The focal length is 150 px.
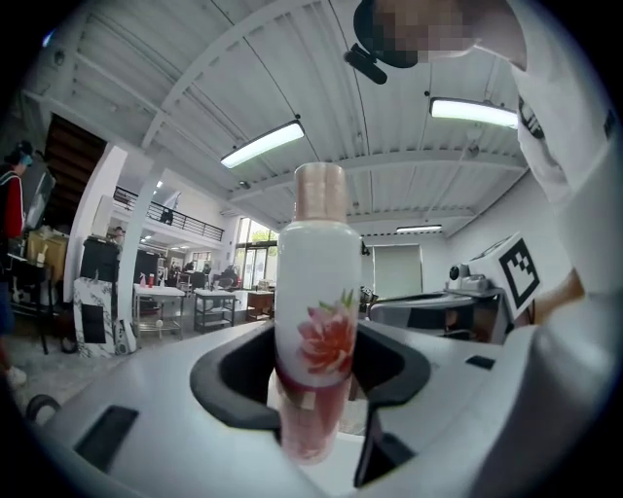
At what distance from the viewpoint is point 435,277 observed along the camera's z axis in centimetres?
418.3

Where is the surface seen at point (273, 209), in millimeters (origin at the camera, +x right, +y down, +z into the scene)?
(-1013, -1061, 3803)

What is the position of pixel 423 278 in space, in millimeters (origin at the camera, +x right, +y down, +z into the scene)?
(3958, 1039, 4374)

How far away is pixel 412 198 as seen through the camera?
2.76 m

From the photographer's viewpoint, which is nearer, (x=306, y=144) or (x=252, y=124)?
(x=252, y=124)

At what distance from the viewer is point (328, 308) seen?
6.0 centimetres

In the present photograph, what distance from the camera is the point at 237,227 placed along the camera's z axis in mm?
5238

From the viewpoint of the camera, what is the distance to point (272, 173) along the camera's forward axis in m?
2.42

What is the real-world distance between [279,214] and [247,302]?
8.445 feet

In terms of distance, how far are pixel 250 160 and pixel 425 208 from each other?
3958 millimetres

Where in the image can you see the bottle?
(312, 321)

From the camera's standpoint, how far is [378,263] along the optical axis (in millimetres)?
5152

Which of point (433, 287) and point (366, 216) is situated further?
point (433, 287)

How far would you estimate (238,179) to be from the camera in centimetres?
257.5

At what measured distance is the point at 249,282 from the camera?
4.99 metres

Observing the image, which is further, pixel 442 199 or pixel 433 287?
pixel 433 287

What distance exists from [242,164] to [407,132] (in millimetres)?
2506

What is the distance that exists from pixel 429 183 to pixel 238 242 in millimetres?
5893
